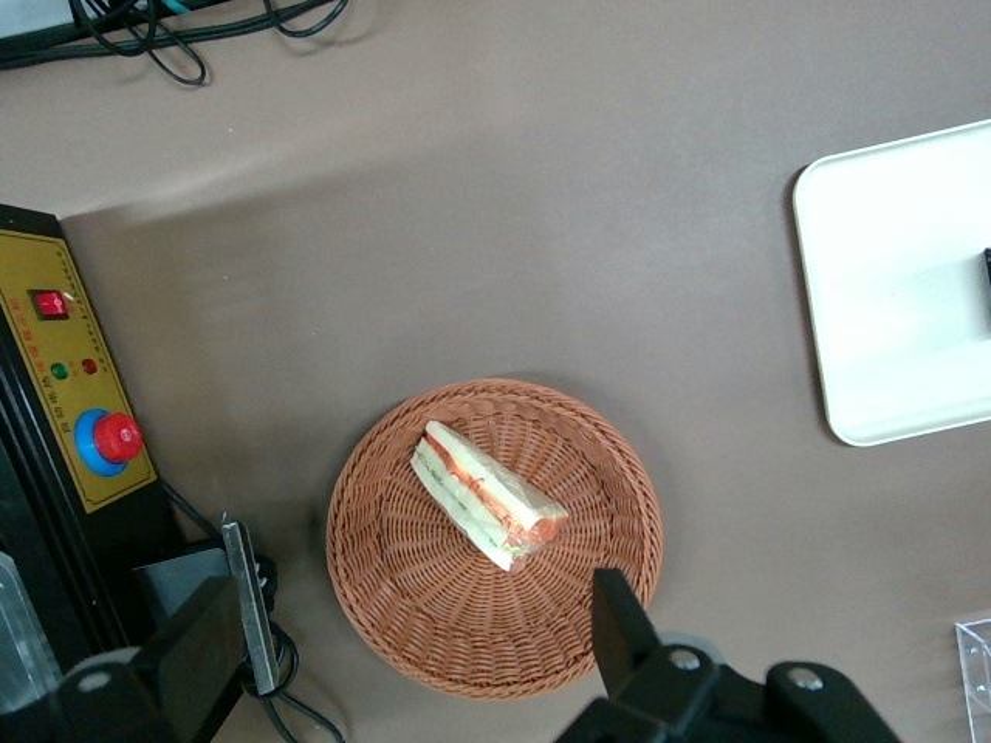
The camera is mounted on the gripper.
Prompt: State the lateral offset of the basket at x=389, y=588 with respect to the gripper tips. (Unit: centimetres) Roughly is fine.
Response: 9 cm to the left

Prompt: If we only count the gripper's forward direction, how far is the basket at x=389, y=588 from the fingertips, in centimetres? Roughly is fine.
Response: 37 cm

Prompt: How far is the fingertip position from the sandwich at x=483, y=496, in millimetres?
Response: 308 mm

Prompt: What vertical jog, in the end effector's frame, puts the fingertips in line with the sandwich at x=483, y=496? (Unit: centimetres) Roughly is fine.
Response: 9 cm down

